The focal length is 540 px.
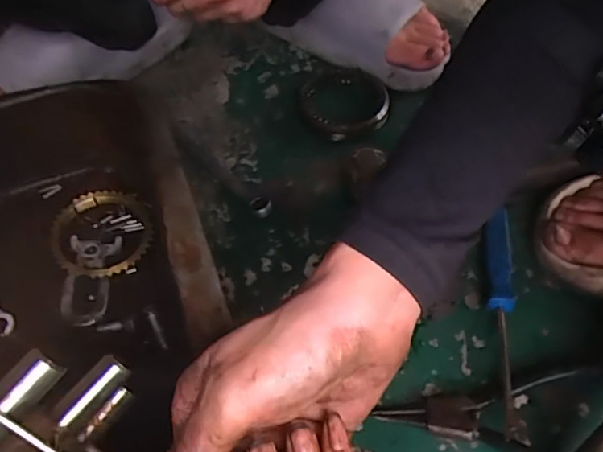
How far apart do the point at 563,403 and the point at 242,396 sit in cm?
27.5

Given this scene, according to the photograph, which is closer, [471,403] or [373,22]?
[471,403]

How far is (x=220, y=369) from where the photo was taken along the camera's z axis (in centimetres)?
20.1

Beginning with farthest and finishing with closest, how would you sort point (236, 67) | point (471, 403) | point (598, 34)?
point (236, 67)
point (471, 403)
point (598, 34)

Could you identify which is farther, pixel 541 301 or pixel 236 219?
pixel 236 219

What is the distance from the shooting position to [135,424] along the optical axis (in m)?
0.402

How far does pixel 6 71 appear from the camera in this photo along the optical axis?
49.0 centimetres

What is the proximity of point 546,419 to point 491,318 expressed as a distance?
3.10 inches

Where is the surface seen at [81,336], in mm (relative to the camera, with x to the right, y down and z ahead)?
(-163, 82, 409)

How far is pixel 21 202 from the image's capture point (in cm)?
46.3

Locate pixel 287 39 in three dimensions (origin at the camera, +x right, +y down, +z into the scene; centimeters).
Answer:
(-1.6, -21.3, 61.6)

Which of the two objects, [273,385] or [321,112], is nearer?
[273,385]

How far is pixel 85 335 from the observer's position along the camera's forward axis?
409 millimetres

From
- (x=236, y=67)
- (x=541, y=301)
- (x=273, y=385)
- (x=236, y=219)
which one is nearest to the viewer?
(x=273, y=385)

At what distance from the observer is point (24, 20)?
460mm

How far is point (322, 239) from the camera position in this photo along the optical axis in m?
0.460

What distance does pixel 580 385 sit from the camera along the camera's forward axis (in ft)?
1.206

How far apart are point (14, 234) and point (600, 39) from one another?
17.12 inches

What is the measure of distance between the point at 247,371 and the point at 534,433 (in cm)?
26.2

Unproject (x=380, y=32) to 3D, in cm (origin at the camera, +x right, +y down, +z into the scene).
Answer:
(8.1, -19.9, 54.9)

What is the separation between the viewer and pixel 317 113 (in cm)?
53.1

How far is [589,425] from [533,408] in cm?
3.8

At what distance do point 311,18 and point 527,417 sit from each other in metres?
0.424
